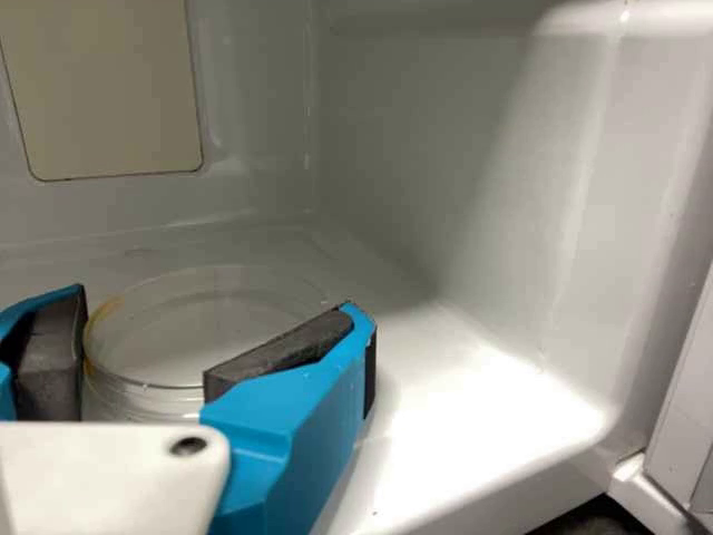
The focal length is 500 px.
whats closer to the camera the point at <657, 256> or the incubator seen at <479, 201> The point at <657, 256>.
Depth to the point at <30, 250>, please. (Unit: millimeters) About 311 mm.
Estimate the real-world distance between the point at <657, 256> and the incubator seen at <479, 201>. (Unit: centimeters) About 8.1 cm.
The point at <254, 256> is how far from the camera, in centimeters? About 31.5 cm.
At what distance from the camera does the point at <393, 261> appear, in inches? About 11.7 in.
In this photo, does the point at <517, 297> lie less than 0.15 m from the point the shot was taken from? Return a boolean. False
